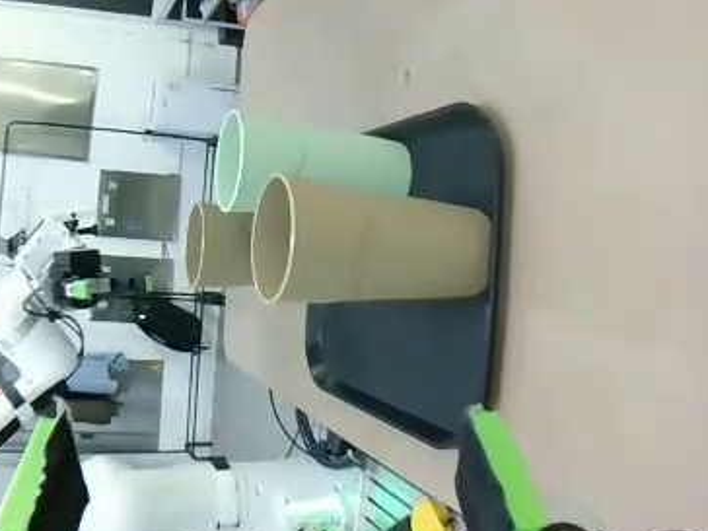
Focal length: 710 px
Query: The mint cup at column 257, row 146 doesn't move. Which way, right or left, does the tray at column 413, row 362 need to travel in the image to reach it?
Result: Left
Query: Would the robot find the tan cup at column 325, row 244 narrow enough for its fingers, which open to 9 centimetres?
Result: Yes
Query: quick one: in the image, would the mint cup at column 257, row 146 go down or up to get to the tray at column 413, row 362?
Result: Down
Query: In the displayed image, does the tan cup at column 325, row 244 lie down or up relative to the mint cup at column 257, row 146?
Result: Down
